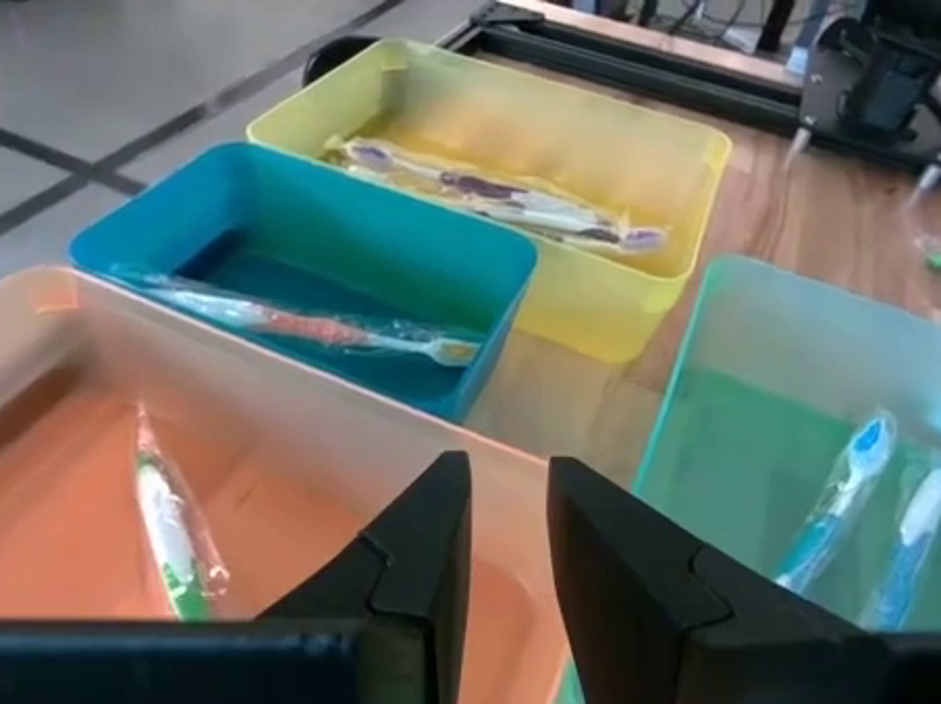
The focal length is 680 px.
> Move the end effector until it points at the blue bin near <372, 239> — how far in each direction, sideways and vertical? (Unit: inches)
left by 2.1; up by 0.0
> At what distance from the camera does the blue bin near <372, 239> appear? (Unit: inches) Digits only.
14.7
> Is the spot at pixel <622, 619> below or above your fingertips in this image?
below
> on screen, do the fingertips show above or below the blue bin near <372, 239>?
below
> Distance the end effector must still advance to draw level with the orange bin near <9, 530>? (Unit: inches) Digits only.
5.4
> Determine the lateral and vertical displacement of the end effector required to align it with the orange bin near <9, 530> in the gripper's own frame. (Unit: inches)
left by 7.5; down by 3.7
